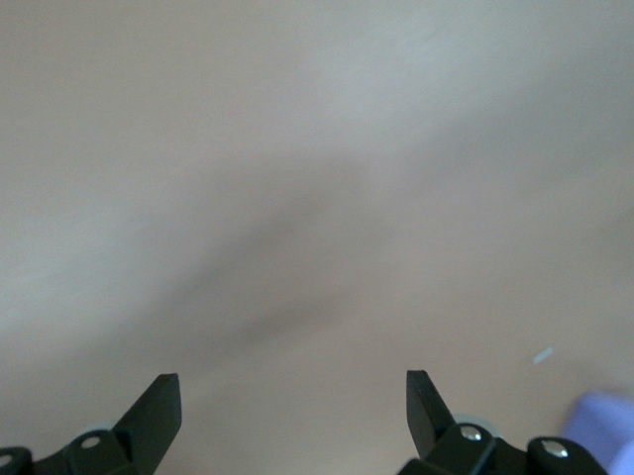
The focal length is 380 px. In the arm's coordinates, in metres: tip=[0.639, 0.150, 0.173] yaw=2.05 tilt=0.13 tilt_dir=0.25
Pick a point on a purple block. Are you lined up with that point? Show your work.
Purple block: at (599, 425)
Spot straight below the gripper: (311, 257)
Gap right in the picture ≈ 0.258 m
Gap up in the picture ≈ -0.151 m
Picture right, in the arm's axes = (cos(yaw), sin(yaw)) = (cos(2.05), sin(2.05)) = (-0.461, 0.887)
Picture up, in the arm's axes = (-sin(yaw), cos(yaw)) = (-0.887, -0.461)
Move = gap right · picture right + gap up · picture up = 0.258 · (-0.461, 0.887) + (-0.151) · (-0.887, -0.461) = (0.015, 0.298) m
Target = tip + move = (0.639, 0.150) + (0.015, 0.298) = (0.654, 0.448) m
Distance to move = √(0.015² + 0.298²) = 0.298 m
Lined up (within 0.02 m)? 0.298 ≥ 0.02, so no
